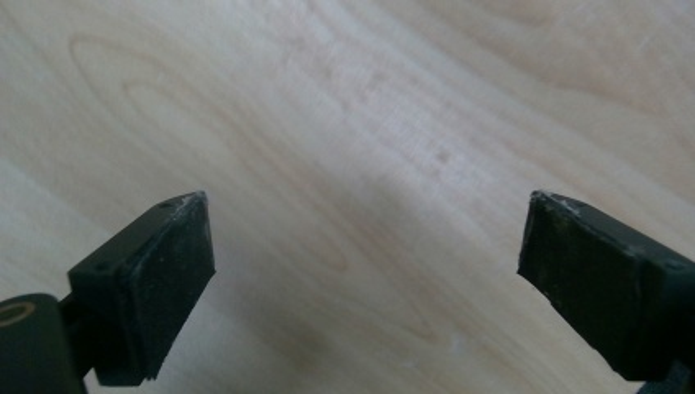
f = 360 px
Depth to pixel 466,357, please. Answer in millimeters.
150
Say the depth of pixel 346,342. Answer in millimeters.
143
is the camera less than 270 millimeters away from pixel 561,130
Yes.
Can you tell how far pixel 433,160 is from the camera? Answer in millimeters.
140
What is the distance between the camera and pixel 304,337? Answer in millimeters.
141
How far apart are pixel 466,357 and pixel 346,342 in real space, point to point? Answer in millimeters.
52
